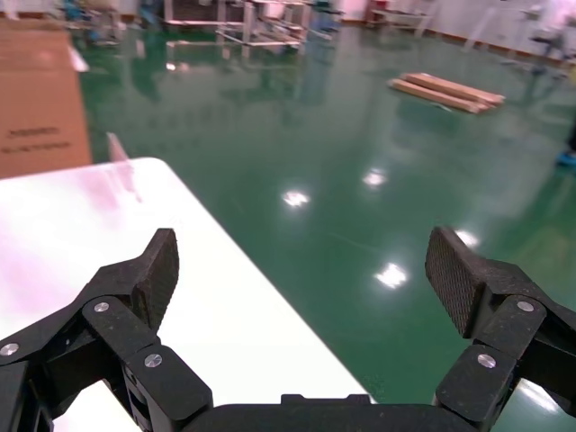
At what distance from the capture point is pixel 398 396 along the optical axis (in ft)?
4.14

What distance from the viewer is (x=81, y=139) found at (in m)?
1.51

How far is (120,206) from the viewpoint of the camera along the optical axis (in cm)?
80.5

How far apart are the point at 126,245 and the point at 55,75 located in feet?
3.23

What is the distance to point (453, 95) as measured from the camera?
3.73m

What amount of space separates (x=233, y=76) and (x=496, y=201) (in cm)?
260.8

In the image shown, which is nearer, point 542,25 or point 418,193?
point 418,193

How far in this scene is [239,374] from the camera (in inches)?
20.94

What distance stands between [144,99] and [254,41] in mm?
2106

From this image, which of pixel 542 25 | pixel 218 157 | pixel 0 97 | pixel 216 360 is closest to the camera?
pixel 216 360

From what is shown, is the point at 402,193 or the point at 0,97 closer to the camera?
the point at 0,97

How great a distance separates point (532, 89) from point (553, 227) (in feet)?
8.30

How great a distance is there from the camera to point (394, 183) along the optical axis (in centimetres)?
237.2

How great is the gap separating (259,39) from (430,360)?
4635mm

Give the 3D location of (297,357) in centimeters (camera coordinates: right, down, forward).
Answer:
(1.3, 20.5, 56.3)

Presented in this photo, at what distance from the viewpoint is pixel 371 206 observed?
2161mm

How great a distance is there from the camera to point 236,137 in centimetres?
274.8

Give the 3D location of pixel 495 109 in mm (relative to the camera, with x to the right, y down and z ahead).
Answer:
(1846, -950, 3524)

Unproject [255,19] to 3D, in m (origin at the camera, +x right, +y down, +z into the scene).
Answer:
(-0.408, -2.430, 4.849)

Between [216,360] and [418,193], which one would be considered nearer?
[216,360]

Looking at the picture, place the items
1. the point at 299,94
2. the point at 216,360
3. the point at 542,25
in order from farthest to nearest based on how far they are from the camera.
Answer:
the point at 542,25 > the point at 299,94 > the point at 216,360

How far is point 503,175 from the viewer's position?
258.1cm

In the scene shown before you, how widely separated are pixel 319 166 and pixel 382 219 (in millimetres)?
596
